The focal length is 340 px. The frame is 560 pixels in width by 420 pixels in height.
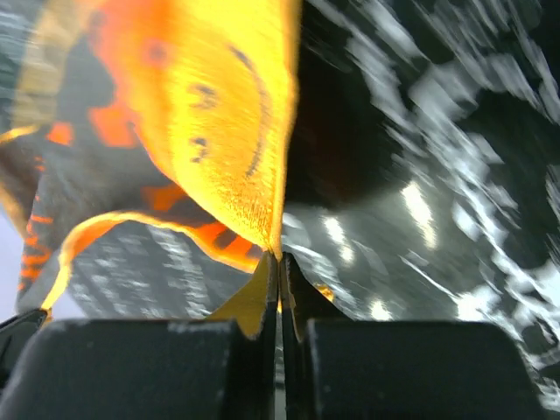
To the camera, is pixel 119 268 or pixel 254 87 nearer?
pixel 254 87

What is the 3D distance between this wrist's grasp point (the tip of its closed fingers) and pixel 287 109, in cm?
9.0

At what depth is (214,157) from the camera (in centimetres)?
22.6

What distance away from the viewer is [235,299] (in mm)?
92

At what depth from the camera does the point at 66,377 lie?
0.101 ft

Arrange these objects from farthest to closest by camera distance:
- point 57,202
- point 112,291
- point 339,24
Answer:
point 112,291, point 57,202, point 339,24

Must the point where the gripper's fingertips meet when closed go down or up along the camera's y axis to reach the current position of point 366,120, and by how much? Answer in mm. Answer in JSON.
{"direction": "up", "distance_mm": 70}

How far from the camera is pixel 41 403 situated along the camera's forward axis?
0.030m

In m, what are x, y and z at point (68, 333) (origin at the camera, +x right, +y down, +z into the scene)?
(-0.021, 0.012, 0.034)

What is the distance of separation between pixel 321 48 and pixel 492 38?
7.9 cm

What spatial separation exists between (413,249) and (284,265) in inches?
4.72

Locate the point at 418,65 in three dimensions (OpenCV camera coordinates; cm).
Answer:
(6.3, -6.9, 15.9)

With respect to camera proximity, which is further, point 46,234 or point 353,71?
point 46,234

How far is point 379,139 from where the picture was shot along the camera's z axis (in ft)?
0.616

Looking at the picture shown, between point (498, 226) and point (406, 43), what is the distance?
103 mm

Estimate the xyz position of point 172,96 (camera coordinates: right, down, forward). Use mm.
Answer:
(-76, -80, 234)

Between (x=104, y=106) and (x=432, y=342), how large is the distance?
327mm

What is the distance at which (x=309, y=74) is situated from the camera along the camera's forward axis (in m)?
0.191

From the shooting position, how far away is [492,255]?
0.186 m

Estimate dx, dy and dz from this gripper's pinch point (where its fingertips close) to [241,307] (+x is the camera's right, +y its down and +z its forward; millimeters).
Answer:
(-9, 4, -63)

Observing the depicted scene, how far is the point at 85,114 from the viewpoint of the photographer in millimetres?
314

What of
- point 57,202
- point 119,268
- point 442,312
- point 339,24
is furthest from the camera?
point 119,268

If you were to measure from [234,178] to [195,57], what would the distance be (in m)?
0.078

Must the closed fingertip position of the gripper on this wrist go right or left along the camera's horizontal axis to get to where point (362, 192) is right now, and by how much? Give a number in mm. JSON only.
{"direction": "right", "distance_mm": 50}

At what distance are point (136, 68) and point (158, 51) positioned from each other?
0.104 ft

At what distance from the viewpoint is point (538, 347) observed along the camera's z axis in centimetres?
19.8

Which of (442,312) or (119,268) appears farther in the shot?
(119,268)
